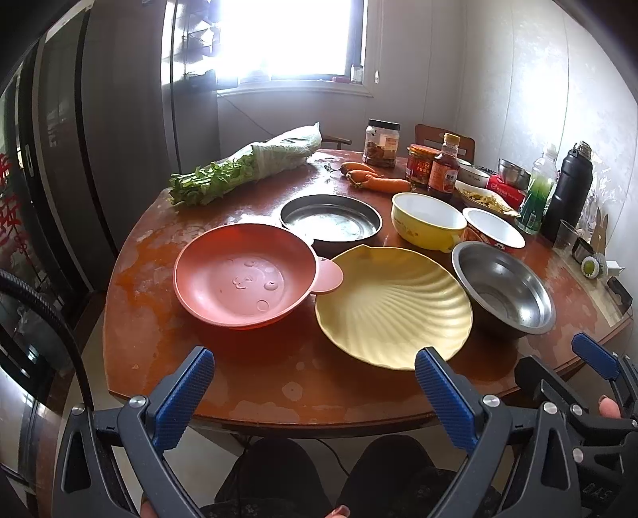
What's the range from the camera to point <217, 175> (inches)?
14.0 inches

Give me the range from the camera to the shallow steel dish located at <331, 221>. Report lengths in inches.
13.7 inches

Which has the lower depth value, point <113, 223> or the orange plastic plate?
the orange plastic plate

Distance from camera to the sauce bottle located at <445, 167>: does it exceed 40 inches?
no

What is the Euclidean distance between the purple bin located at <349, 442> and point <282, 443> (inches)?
I'd need a view that shows the purple bin, and this one doesn't.

